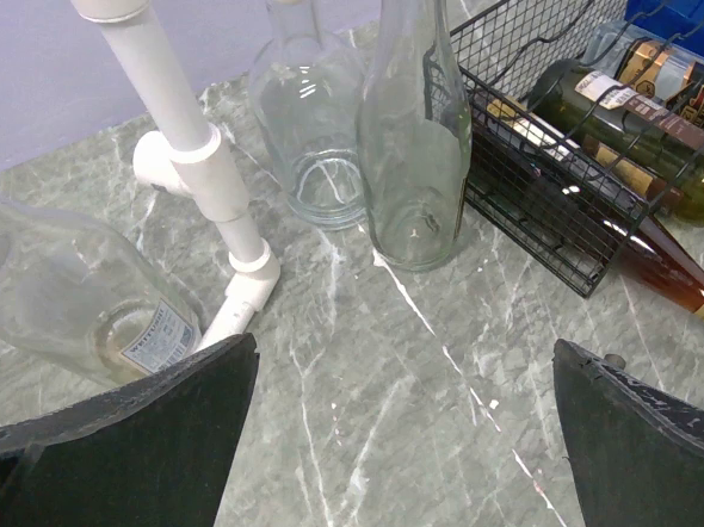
- Right or left: which direction should I push the gold-foiled bottle at (x=684, y=280) to close its gap with the photo's centre line?
a. right
b. left
- b
- Which thirds line would the wine rack at (x=537, y=203) have to cross the centre of the frame to reach: left or right?
a. left
b. right
- a
- Seen through the front of a slide of this image, which side holds the wine rack at (x=537, y=203), left or right?
a. right
b. left
- a
